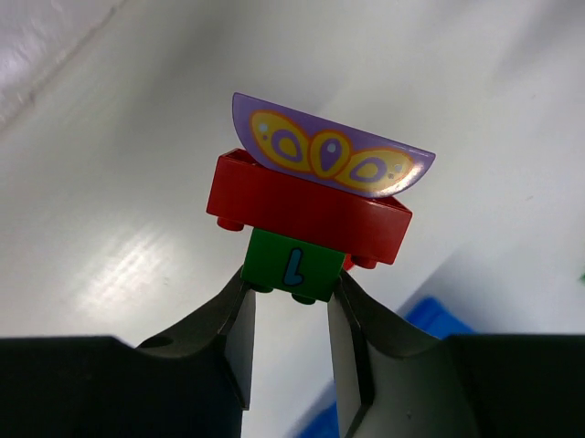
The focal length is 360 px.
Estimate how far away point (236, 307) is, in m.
0.10
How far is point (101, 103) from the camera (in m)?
0.20
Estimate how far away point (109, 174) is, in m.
0.21
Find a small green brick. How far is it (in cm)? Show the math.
Pixel: (302, 268)
Endpoints: (246, 255), (336, 281)
Size in the image = sqrt((336 - 246)^2 + (281 - 255)^2) = 94 px
True size ≈ 3.1 cm
Depth = focal length * true size / size in the image = 360 * 3.1 / 94 = 11.9 cm
